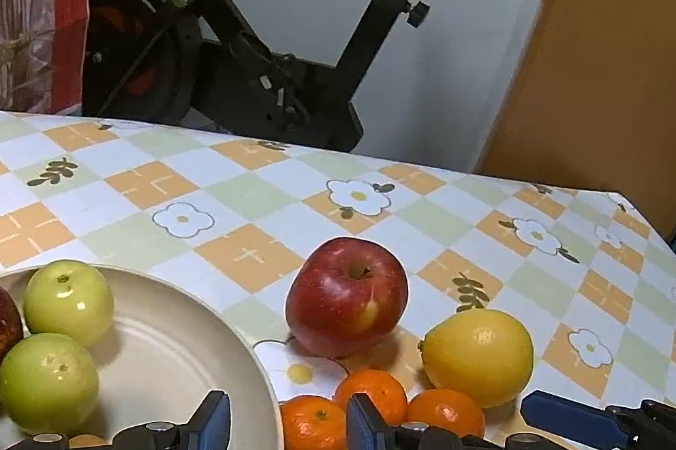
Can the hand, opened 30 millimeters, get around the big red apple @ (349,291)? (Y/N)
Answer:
N.
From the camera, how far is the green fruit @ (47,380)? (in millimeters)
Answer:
Roughly 186 millimeters.
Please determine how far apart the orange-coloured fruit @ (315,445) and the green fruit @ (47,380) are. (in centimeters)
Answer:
Approximately 11.7 centimeters.
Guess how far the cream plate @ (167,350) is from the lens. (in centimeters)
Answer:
Somewhere near 26.3 centimeters.
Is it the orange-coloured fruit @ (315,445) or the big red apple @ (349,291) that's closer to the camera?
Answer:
Should be the orange-coloured fruit.
